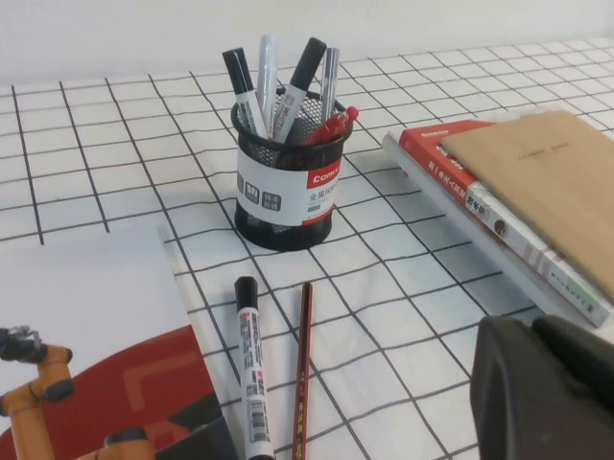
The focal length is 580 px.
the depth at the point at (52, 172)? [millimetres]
around 516 millimetres

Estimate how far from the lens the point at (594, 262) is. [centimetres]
around 39.2 centimetres

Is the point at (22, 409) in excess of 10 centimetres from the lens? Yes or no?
yes

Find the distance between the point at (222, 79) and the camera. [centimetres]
around 69.2 centimetres

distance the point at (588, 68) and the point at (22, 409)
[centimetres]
around 81.3 centimetres

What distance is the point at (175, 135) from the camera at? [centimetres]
around 58.4 centimetres

